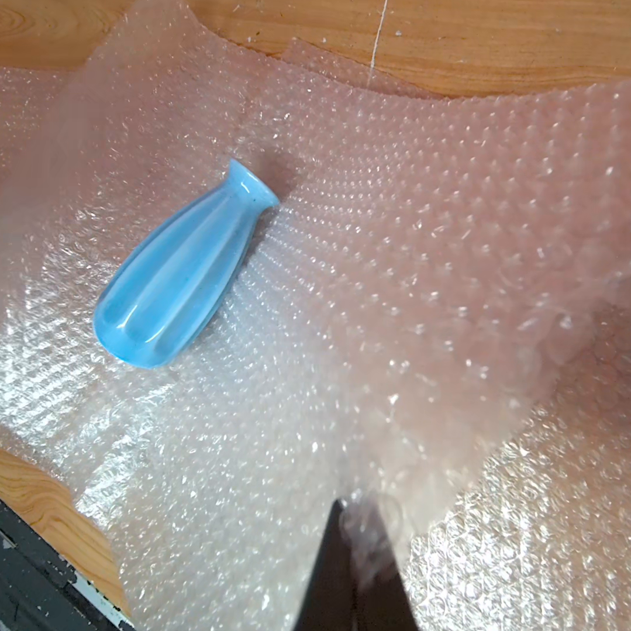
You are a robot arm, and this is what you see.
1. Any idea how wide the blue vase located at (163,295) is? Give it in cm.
5.6 cm
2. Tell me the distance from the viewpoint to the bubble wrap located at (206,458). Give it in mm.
233 mm
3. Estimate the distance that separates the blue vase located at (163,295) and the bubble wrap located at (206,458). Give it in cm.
9.3 cm
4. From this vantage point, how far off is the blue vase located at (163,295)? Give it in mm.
230 mm
